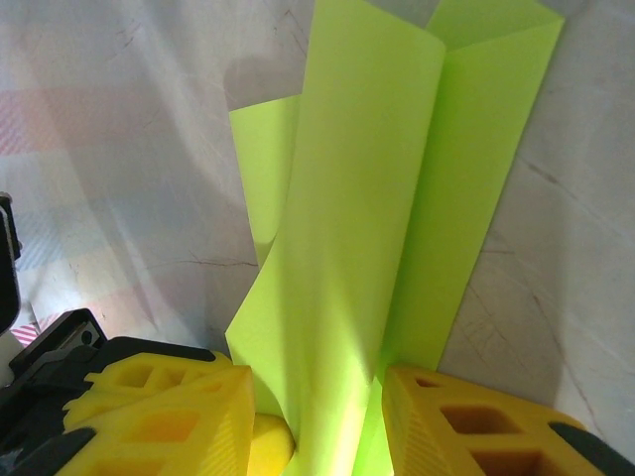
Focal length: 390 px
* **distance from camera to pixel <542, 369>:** 2.6 in.
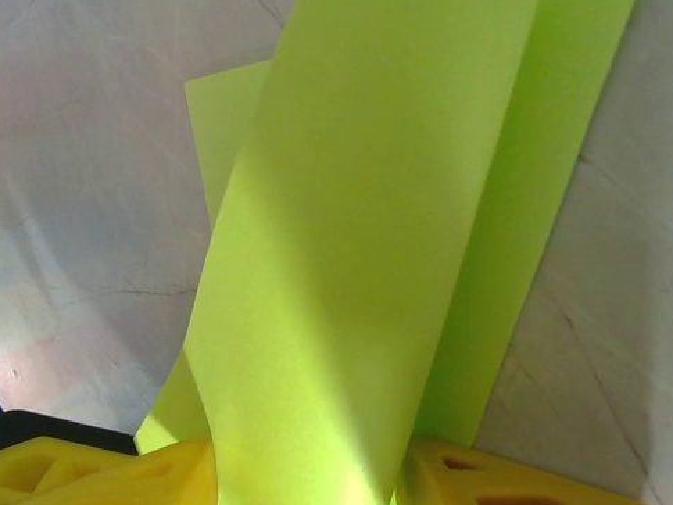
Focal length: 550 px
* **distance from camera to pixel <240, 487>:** 3.8 in.
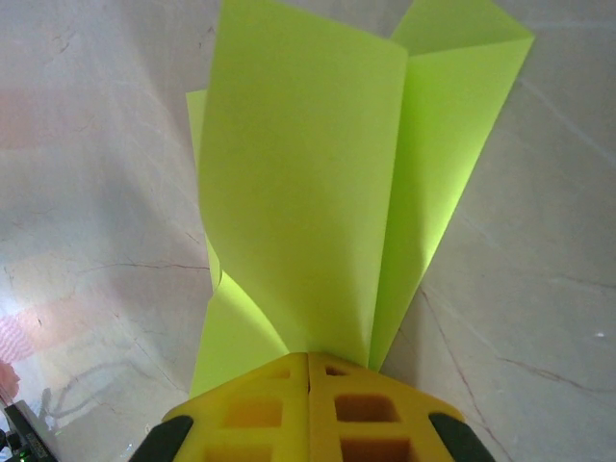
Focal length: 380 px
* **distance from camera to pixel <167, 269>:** 5.0 in.
